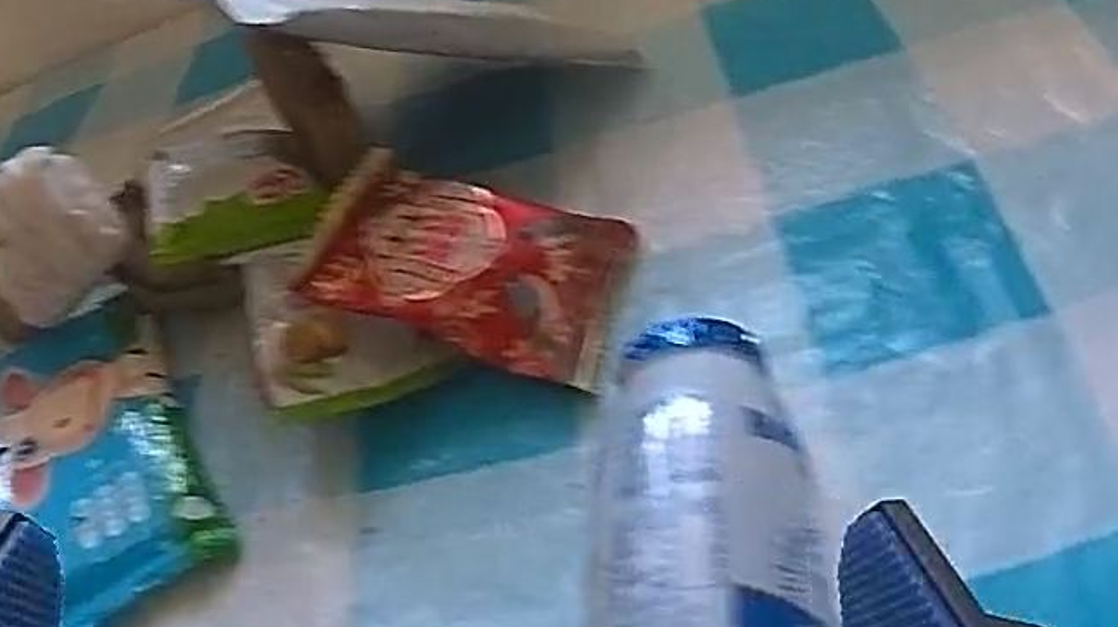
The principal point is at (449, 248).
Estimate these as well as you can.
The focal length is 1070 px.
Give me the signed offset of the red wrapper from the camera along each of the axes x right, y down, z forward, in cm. [1.1, 1.0, 25.5]
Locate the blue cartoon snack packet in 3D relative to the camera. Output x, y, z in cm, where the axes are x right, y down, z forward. [-11.1, 5.5, 28.8]
